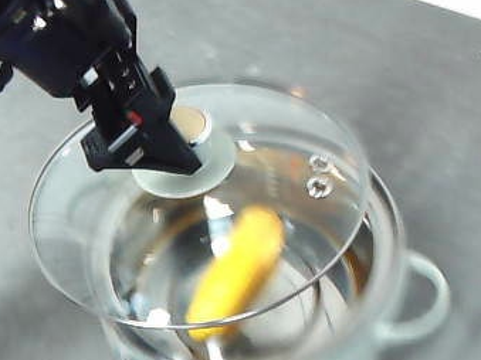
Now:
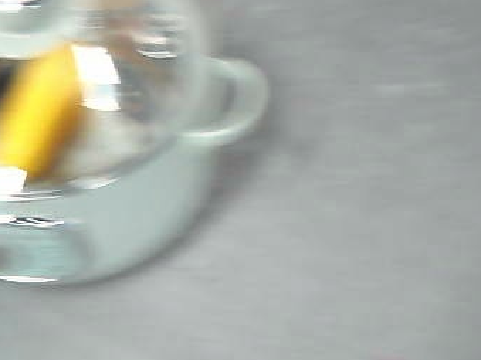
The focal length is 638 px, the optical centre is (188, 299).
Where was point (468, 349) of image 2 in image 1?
out of view
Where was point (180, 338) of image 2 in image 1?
out of view
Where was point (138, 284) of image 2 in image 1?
out of view
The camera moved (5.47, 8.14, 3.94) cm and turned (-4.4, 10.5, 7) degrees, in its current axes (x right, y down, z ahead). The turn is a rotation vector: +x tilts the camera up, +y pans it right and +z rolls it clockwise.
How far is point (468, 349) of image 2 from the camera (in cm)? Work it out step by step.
Same point in image 1: out of view, so can't triangulate
Depth by eye ≈ 48.5 cm
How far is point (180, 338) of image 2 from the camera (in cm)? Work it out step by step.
Same point in image 1: out of view, so can't triangulate
Depth by eye ≈ 49.3 cm
